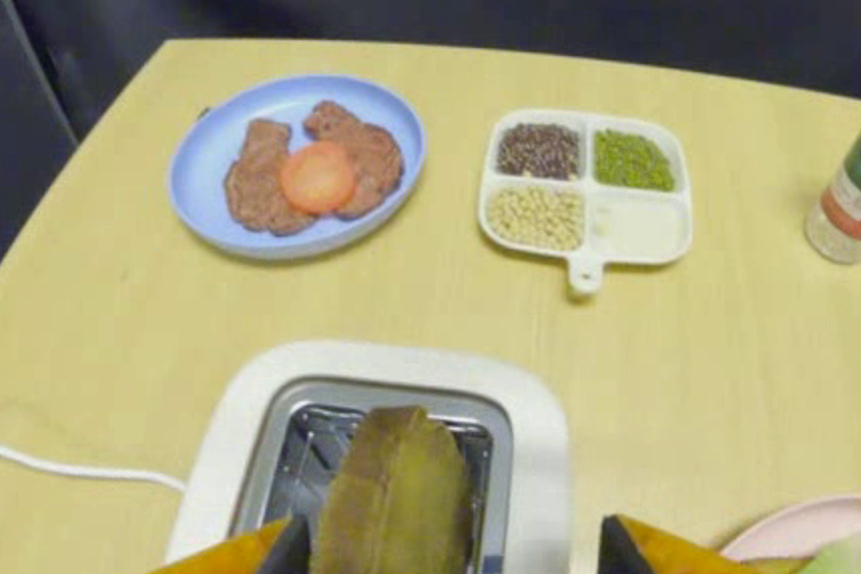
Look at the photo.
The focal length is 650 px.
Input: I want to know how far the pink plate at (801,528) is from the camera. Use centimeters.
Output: Seen from the camera, the pink plate at (801,528) lies at a depth of 30.7 centimeters.
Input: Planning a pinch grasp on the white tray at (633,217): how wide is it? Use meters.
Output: Edge to edge, the white tray at (633,217) spans 0.162 meters.
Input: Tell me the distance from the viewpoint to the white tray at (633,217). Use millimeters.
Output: The distance from the camera to the white tray at (633,217) is 469 millimeters.
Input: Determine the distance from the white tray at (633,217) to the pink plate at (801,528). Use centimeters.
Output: The direct distance between the white tray at (633,217) and the pink plate at (801,528) works out to 27.6 centimeters.
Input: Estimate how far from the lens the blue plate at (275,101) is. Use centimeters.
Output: Seen from the camera, the blue plate at (275,101) lies at a depth of 52.9 centimeters.
